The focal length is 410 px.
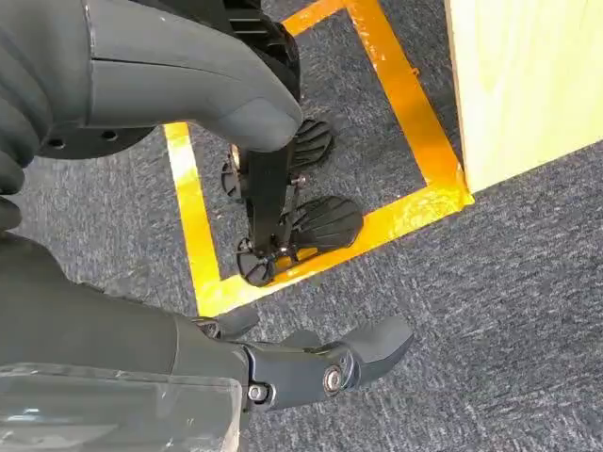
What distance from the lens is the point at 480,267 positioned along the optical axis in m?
0.616

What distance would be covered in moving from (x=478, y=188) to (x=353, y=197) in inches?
8.15

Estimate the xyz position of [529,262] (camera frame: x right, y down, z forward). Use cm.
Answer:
(33.2, 5.3, 58.9)

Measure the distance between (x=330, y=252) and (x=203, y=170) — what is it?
367 mm

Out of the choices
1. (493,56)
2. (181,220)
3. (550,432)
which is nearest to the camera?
(493,56)

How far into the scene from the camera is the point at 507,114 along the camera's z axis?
0.481 meters

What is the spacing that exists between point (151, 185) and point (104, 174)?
0.600 feet

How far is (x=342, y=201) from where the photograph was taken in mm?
728

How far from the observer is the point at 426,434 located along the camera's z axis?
581 millimetres

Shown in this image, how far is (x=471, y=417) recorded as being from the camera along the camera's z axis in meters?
0.567

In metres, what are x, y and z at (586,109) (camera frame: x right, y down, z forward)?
(0.363, -0.148, 0.515)

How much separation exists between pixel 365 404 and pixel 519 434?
212 mm

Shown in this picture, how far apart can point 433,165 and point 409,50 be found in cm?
25.0

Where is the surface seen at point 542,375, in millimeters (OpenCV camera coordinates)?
(328, 204, 549)

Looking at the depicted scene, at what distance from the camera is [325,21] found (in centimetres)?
88.4

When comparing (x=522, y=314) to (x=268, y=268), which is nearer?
(x=522, y=314)

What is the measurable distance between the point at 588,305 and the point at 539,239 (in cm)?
10.7

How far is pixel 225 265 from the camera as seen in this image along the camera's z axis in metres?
0.811

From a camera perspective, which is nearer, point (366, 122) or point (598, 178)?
point (598, 178)

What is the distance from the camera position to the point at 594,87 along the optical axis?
47.6cm

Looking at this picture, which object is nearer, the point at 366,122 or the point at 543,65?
the point at 543,65

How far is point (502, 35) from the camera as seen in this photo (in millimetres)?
370

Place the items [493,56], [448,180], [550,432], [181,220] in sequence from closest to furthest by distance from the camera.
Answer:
[493,56]
[550,432]
[448,180]
[181,220]
